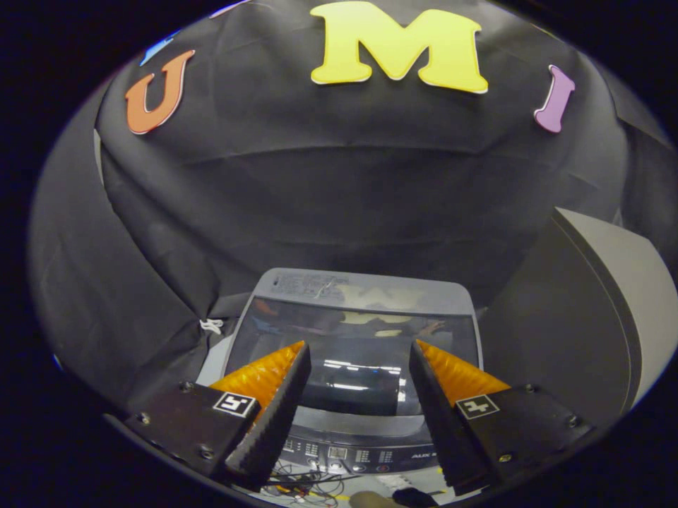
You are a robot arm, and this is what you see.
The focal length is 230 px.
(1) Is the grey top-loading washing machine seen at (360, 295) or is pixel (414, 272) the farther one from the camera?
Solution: Pixel (414, 272).
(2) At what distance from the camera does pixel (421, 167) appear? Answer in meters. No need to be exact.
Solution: Around 0.46 m.
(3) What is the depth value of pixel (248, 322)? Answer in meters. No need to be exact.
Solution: Around 0.31 m.
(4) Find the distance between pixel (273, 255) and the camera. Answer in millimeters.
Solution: Around 714 mm.
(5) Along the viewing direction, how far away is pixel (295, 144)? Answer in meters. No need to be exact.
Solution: Around 0.44 m.
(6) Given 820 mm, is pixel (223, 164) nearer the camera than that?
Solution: Yes.
